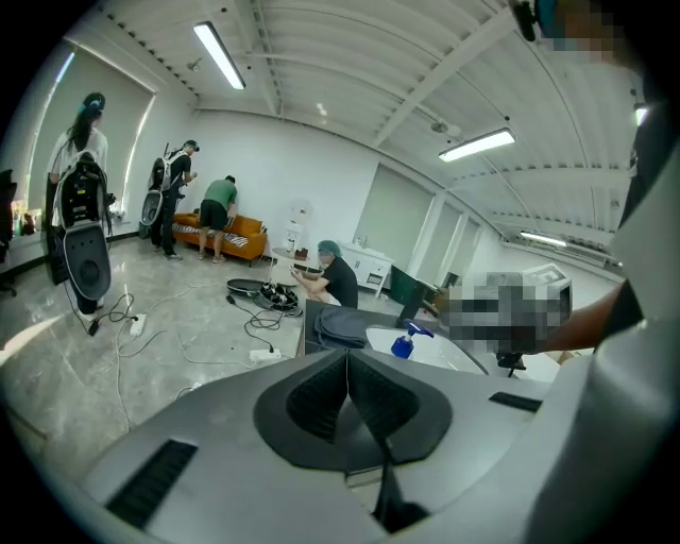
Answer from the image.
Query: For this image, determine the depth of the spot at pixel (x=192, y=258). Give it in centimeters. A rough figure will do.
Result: 188 centimeters
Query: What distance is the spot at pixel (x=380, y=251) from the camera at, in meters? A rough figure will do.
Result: 3.42 meters
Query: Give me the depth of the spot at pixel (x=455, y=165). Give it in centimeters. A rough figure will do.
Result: 232 centimeters
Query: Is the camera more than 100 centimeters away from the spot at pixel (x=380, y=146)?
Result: yes
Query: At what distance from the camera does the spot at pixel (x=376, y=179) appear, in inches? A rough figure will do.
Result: 115 inches
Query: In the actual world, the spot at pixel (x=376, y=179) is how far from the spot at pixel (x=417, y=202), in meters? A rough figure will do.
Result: 1.07 meters
